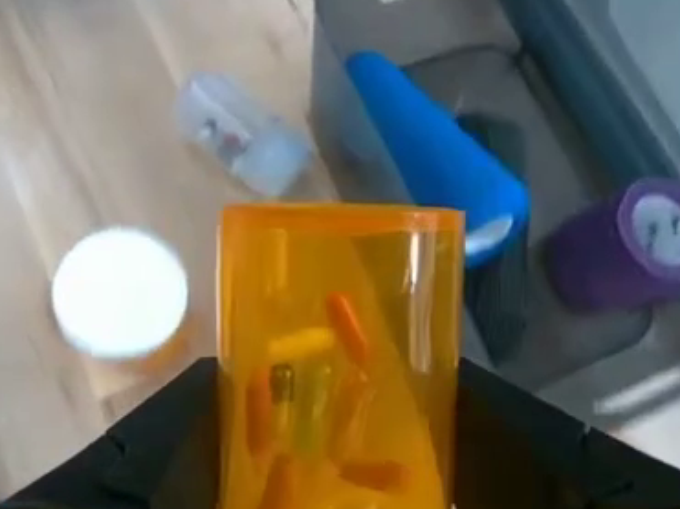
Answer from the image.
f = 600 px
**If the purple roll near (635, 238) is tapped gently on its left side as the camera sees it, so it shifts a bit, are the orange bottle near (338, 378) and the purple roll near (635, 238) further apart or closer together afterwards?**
further apart

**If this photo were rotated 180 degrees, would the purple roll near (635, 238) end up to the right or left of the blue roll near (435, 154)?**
left

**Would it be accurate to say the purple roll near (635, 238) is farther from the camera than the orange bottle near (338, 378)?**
yes

